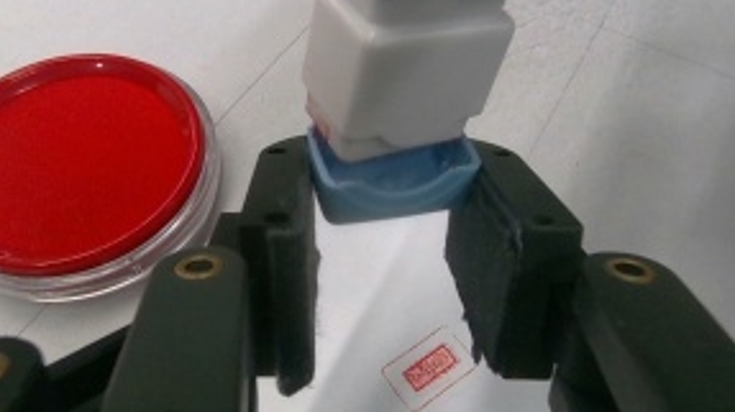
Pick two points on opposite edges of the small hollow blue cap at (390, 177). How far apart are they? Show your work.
Real size ≈ 2.5 cm
Endpoints: (314, 174), (470, 182)
Size in the image = √((470 - 314)² + (182 - 174)²) = 156 px
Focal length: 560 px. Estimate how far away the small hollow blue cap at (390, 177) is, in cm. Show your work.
Distance = focal length × real size / size in the image = 560 × 2.5 / 156 = 9.0 cm
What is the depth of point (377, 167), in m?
0.089
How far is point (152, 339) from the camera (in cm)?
6.3
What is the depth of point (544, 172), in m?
0.173
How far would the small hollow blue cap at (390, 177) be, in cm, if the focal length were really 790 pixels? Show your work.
Distance = focal length × real size / size in the image = 790 × 2.5 / 156 = 12.7 cm
